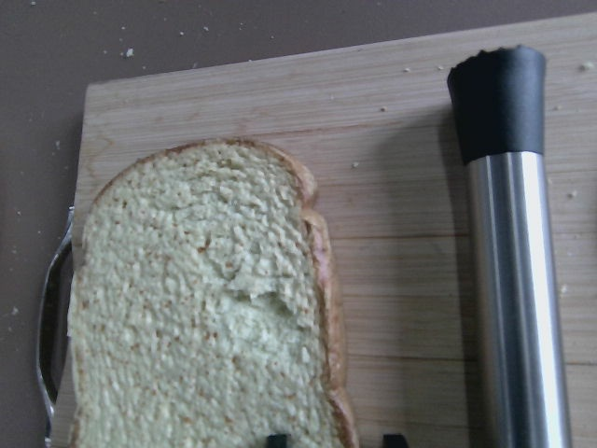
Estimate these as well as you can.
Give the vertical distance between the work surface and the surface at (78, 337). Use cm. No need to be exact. Its height is 3 cm.
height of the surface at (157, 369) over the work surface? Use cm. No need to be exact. It's 3 cm up.
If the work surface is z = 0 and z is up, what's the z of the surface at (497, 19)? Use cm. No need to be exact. It's 0 cm up.
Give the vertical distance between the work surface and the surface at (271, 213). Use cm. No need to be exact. Its height is 4 cm.
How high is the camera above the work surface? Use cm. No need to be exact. It's 19 cm up.
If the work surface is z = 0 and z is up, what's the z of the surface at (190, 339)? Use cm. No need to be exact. Its height is 3 cm.
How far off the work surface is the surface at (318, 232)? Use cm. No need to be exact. It's 3 cm up.
